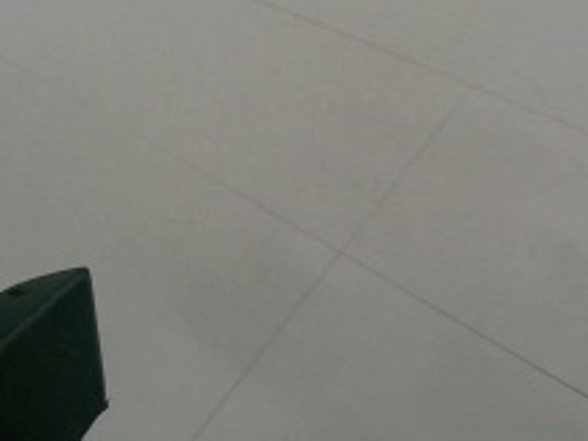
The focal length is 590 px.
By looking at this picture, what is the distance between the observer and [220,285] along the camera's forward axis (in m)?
0.21

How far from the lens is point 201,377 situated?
0.19 m

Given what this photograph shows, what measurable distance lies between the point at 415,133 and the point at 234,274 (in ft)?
0.29

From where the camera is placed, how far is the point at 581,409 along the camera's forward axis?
16.6 cm

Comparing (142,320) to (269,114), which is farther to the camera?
(269,114)

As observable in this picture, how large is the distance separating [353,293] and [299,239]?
3.0 centimetres

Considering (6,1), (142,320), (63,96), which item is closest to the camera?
(142,320)

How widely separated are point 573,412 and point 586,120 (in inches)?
4.46

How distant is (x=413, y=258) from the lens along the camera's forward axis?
0.20m

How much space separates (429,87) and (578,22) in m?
0.07

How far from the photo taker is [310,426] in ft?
0.59

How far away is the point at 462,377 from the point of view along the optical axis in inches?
6.99

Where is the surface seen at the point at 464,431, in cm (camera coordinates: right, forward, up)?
(5.1, 16.9, -6.3)

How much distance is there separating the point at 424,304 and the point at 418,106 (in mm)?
87

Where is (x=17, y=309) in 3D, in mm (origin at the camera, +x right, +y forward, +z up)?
(-35, 77, -11)

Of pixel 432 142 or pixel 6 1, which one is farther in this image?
pixel 6 1

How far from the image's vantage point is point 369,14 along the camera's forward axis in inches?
10.70

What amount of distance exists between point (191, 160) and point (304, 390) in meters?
0.11

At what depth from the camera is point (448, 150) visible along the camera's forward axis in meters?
0.22

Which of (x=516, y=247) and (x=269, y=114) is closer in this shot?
(x=516, y=247)

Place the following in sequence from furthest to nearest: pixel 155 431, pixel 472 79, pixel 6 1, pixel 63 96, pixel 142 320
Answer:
pixel 6 1 → pixel 63 96 → pixel 472 79 → pixel 142 320 → pixel 155 431

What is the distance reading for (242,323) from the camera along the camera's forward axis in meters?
0.20

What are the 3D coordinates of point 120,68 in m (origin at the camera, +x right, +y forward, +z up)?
(-0.080, 0.282, 0.070)
